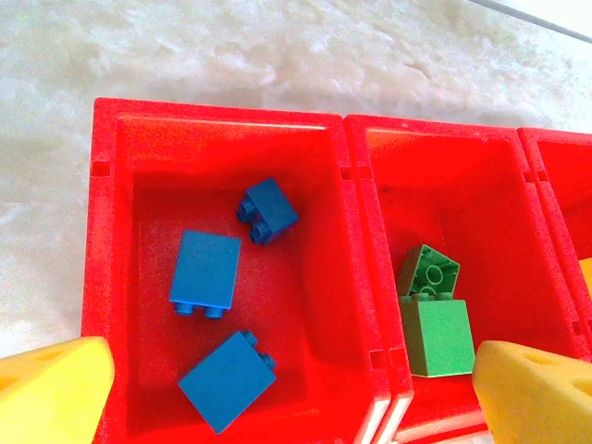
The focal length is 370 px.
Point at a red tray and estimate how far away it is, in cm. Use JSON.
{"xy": [173, 166], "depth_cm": 20.5}
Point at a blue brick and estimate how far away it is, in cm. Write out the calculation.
Position in the image: (231, 378)
Edges: (197, 409), (260, 354)
Apparent size = sqrt((260 - 197)^2 + (409 - 354)^2) = 84 px
Actual size ≈ 3.9 cm
Depth = focal length * actual size / apparent size = 370 * 3.9 / 84 = 17.2 cm
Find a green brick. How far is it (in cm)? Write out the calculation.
Position in the image: (438, 339)
Edges: (432, 300), (444, 374)
Apparent size = sqrt((444 - 432)^2 + (374 - 300)^2) = 75 px
Actual size ≈ 3.8 cm
Depth = focal length * actual size / apparent size = 370 * 3.8 / 75 = 18.7 cm
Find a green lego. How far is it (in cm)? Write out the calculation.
Position in the image: (428, 272)
Edges: (400, 270), (459, 270)
Apparent size = 459 - 400 = 59 px
Actual size ≈ 3.9 cm
Depth = focal length * actual size / apparent size = 370 * 3.9 / 59 = 24.5 cm
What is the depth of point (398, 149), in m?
0.218
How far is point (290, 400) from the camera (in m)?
0.215
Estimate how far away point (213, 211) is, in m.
0.237
